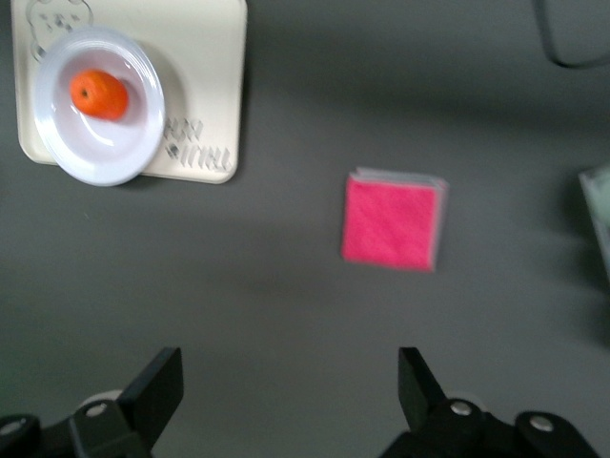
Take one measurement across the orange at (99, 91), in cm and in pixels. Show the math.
Real size ≈ 6.4 cm
Edge pixels: (92, 115), (106, 73)
Size in pixels = √((106 − 92)² + (115 − 73)²) = 44 px
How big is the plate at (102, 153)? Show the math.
Real size ≈ 23.3 cm
Edge pixels: (99, 27), (99, 185)
Size in pixels = 185 − 27 = 158 px
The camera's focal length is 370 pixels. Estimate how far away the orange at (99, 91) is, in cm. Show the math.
Distance from the camera = focal length × real size ÷ size in pixels = 370 × 6.4 ÷ 44 = 53.8 cm
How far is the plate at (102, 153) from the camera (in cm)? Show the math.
Distance from the camera = focal length × real size ÷ size in pixels = 370 × 23.3 ÷ 158 = 54.6 cm
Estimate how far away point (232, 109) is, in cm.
52.3
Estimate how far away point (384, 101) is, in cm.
48.0
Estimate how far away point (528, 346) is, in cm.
49.0
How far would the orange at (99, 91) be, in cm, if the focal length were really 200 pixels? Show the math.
Distance from the camera = focal length × real size ÷ size in pixels = 200 × 6.4 ÷ 44 = 29.1 cm
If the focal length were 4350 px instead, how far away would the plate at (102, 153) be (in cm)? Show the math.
Distance from the camera = focal length × real size ÷ size in pixels = 4350 × 23.3 ÷ 158 = 641.5 cm
